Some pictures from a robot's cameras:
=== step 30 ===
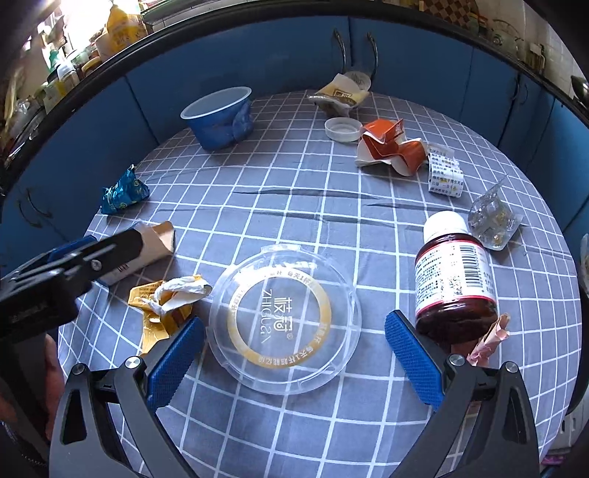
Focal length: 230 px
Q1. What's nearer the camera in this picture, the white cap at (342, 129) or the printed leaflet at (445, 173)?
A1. the printed leaflet

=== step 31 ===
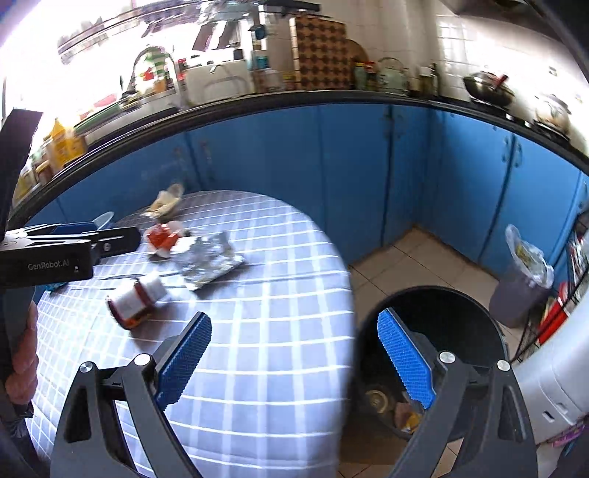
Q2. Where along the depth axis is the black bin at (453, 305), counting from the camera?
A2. approximately 10.8 inches

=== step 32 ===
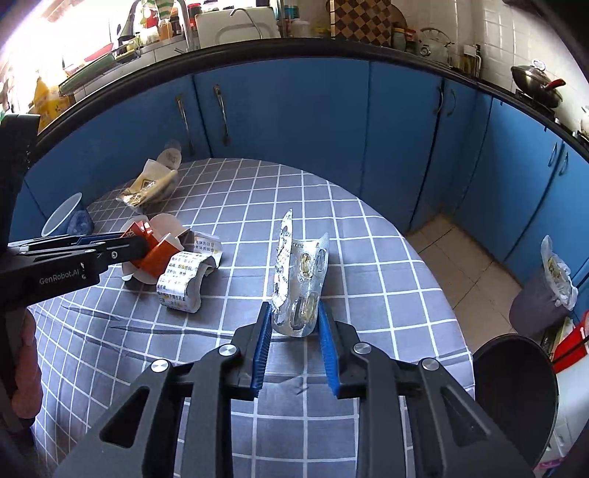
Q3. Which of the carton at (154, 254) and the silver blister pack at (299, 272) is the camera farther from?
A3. the carton

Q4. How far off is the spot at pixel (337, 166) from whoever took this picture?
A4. approximately 20.8 inches

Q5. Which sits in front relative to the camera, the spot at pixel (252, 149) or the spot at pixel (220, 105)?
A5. the spot at pixel (220, 105)

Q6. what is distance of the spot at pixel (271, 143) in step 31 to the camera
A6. approximately 22.1 inches

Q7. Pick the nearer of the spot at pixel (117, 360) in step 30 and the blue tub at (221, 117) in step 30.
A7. the spot at pixel (117, 360) in step 30

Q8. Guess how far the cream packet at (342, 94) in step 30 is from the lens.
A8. approximately 8.9 inches

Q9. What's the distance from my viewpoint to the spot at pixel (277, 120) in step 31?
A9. approximately 21.0 inches

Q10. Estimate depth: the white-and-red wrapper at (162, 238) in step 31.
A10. approximately 11.4 inches

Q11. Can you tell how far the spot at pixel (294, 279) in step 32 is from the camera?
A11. approximately 4.5 inches

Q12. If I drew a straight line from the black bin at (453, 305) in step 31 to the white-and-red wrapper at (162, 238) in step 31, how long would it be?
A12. approximately 17.4 inches

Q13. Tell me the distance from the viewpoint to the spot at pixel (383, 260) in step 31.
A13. approximately 43.2 inches

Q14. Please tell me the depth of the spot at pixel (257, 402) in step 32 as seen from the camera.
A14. approximately 4.1 inches

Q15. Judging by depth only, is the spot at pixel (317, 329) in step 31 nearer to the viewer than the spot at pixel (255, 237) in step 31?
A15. yes

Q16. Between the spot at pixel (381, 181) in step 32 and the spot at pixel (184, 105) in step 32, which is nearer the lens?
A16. the spot at pixel (184, 105) in step 32

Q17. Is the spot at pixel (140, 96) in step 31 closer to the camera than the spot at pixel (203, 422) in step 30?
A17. no

